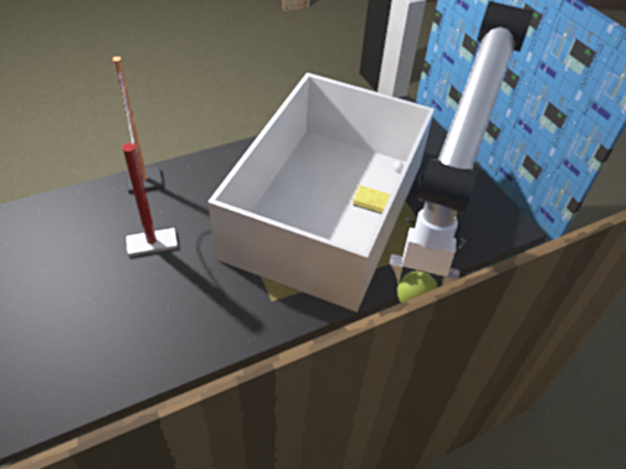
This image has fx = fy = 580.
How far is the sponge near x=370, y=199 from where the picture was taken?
About 1.66 meters
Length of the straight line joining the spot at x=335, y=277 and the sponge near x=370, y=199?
About 0.37 meters
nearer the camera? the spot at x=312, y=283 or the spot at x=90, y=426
The spot at x=90, y=426
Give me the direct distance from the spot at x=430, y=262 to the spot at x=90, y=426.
About 0.79 meters
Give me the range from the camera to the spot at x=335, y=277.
About 1.38 meters
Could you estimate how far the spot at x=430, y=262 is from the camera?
About 1.09 meters
